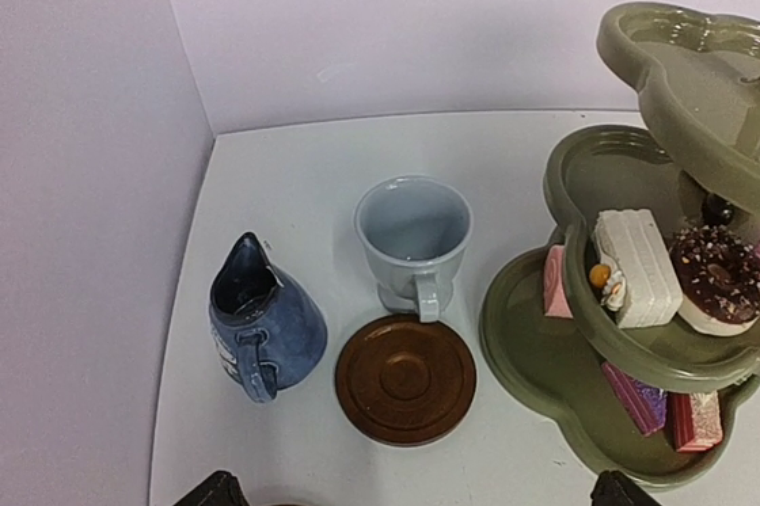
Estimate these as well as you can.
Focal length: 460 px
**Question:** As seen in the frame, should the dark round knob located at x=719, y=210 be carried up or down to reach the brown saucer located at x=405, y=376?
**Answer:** down

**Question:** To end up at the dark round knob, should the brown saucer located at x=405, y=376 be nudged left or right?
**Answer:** right

